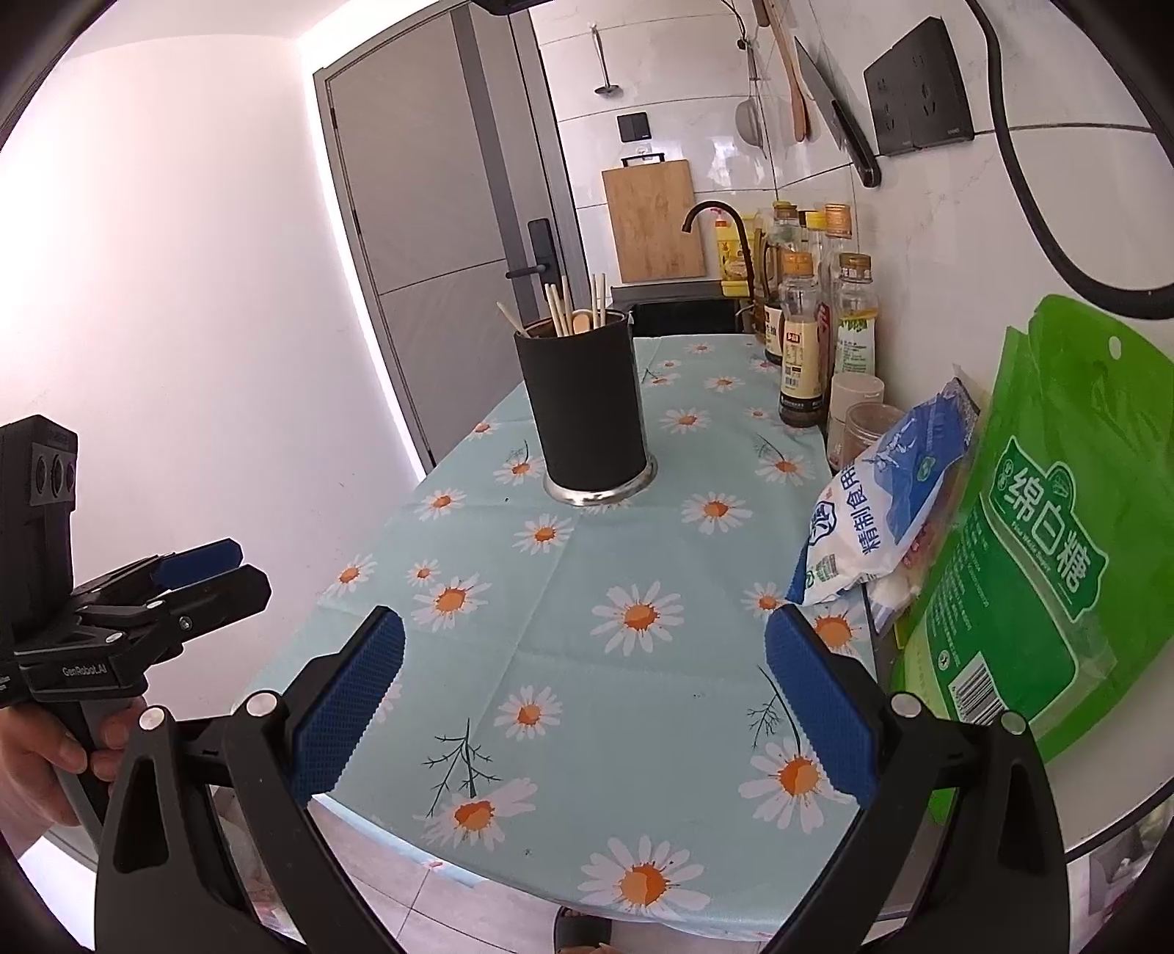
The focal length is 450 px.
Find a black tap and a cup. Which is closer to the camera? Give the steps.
Black tap: pixel (711, 203), depth ≈ 91.0 cm
Cup: pixel (580, 379), depth ≈ 37.0 cm
Comparison: 37.0 < 91.0
Answer: cup
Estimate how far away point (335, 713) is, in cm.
7.1
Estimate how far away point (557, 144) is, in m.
1.062
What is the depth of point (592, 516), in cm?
41.3
